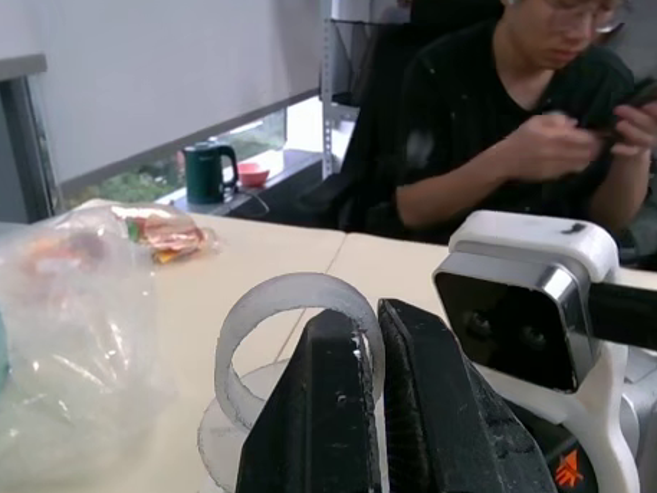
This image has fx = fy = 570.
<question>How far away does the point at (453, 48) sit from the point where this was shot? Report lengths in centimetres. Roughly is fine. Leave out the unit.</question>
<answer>97</answer>
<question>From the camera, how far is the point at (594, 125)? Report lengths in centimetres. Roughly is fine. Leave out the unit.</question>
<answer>90</answer>
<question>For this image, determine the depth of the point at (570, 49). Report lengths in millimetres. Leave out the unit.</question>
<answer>882</answer>
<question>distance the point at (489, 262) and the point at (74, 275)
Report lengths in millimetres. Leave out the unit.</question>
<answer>369</answer>
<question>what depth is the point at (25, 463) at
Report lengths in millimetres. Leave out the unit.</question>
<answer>352</answer>
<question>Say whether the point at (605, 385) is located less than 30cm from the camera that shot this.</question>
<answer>Yes.</answer>
